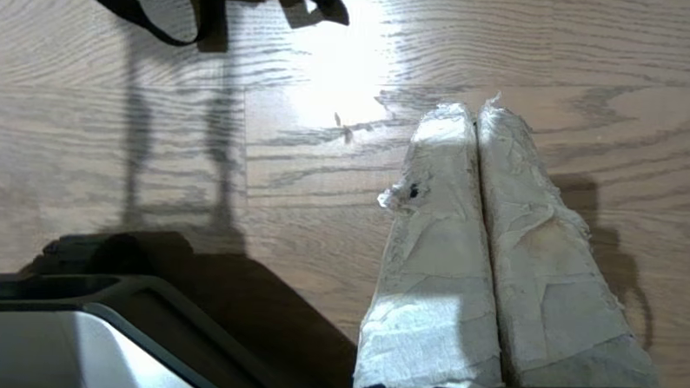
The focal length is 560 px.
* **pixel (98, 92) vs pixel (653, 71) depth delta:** 0.10 m
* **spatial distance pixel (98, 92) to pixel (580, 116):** 0.51 m
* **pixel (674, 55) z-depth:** 0.54 m
